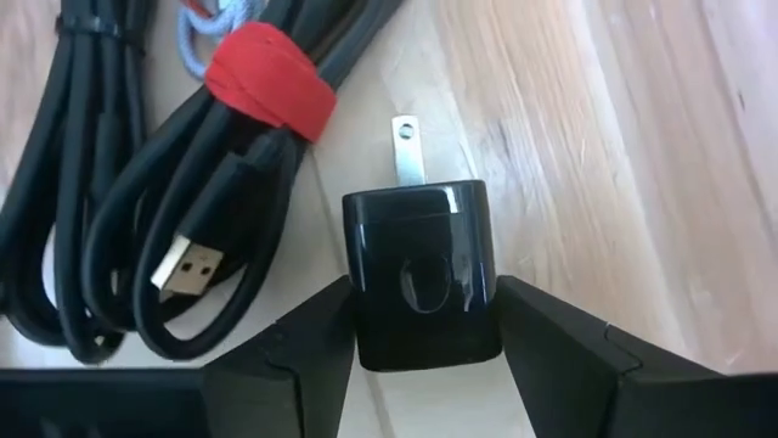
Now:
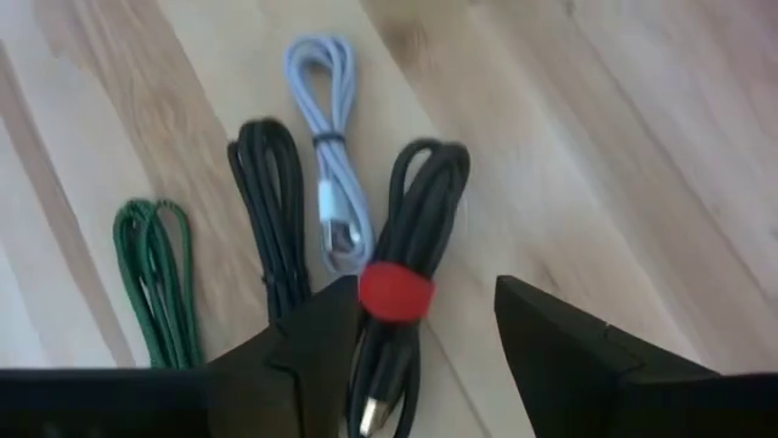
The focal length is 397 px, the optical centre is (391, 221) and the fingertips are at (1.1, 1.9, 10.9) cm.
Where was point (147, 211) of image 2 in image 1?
out of view
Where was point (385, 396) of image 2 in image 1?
[214, 241]
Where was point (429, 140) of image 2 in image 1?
out of view
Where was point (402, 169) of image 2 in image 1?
out of view
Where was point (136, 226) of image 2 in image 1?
out of view
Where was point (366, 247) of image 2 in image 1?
[237, 16]
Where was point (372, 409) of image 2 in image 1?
[180, 252]
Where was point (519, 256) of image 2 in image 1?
[470, 104]
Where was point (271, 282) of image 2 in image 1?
[69, 25]
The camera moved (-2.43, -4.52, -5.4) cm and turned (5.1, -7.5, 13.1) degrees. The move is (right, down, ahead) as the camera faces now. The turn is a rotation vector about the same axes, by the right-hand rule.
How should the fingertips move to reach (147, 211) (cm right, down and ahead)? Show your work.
In image 1: out of view, so can't triangulate
Estimated depth ≈ 18.3 cm
Right of the camera ≈ -11.4 cm
Down from the camera ≈ -0.5 cm
From the fingertips = (right, down, depth) - fingertips = (-11.4, -0.5, 18.3) - (1.1, 1.9, 10.9) = (-12.5, -2.4, 7.4) cm
Between the fingers? no
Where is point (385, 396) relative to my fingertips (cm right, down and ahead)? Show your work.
In image 1: (214, 241)
Lens distortion: small
Without the rotation = (214, 241) rotated by (-5.1, 7.5, -13.1) degrees = (284, 307)
Shift in x = 284 - 385 = -101 px
Pixels from centre = 284 - 391 = -107 px
Depth = (focal length · move right - pixels from centre · move ahead) / shift = (397 · (-2.43) - (-107) · (-5.4)) / (-101) = (-964.71 - 577.8) / (-101) = -1542.51 / (-101) = 15.3 cm
Right of the camera = (x - centre x) · depth / focal length = (385 - 391) · 15.3 / 397 = -0.2 cm
Down from the camera = (y - centre y) · depth / focal length = (396 - 221) · 15.3 / 397 = 6.7 cm
From the fingertips = (right, down, depth) - fingertips = (-0.2, 6.7, 15.3) - (1.1, 1.9, 10.9) = (-1.3, 4.8, 4.4) cm
Between the fingers? no
